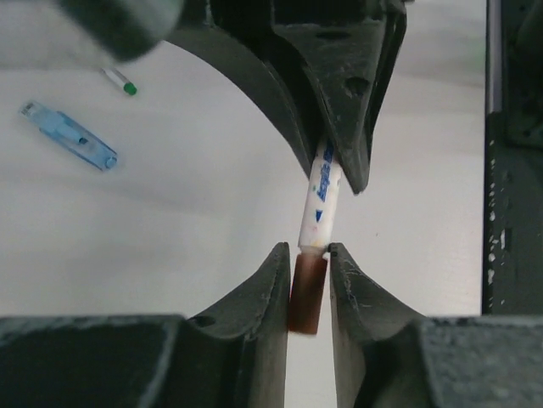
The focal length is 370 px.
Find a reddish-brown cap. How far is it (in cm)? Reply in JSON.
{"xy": [307, 293], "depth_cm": 13.4}
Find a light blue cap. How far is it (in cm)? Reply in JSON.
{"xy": [69, 136], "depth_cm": 33.0}
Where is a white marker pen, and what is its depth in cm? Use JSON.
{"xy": [321, 191], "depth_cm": 14.8}
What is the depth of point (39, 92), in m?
0.361
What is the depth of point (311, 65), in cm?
9.5
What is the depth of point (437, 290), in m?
0.274
